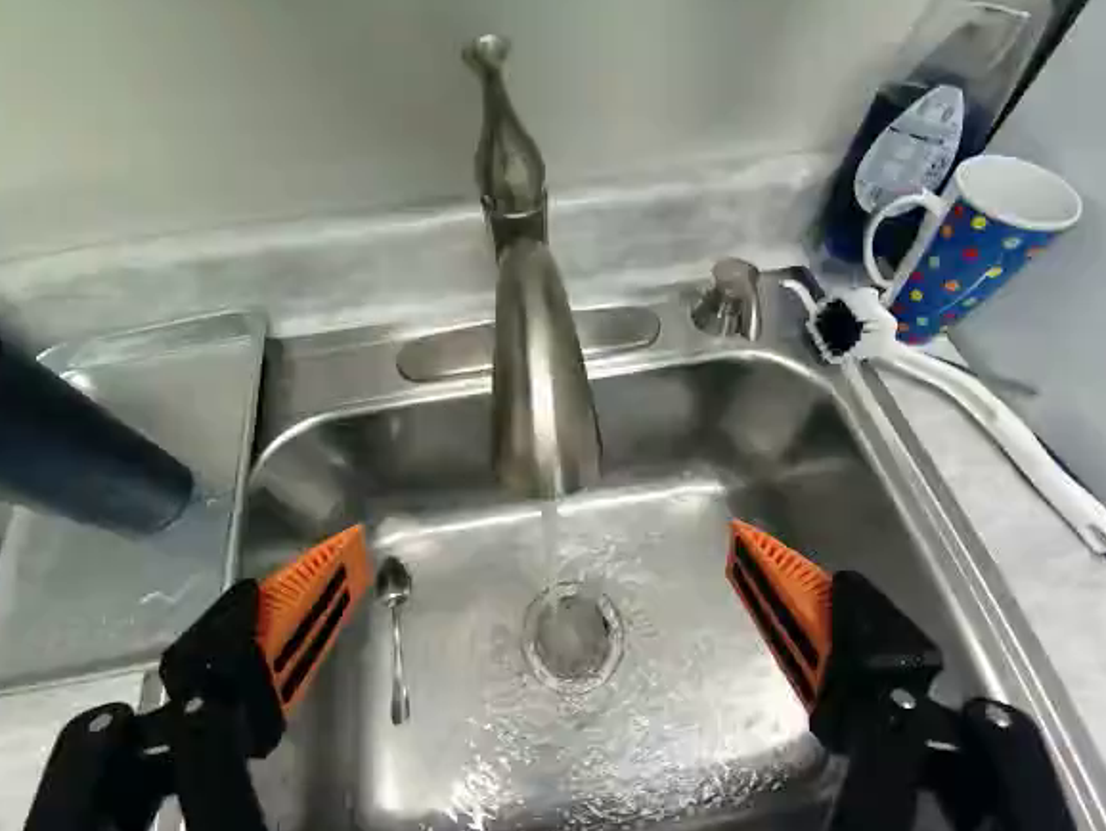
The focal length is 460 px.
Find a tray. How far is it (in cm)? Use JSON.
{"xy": [69, 600], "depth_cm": 34.3}
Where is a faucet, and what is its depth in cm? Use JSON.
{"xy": [538, 374], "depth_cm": 19.4}
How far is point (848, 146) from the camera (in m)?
0.453
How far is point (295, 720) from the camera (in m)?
0.392
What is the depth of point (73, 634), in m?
0.329
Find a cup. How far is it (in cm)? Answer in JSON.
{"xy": [58, 437], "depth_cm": 27.7}
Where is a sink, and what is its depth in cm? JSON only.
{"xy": [450, 707], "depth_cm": 49.1}
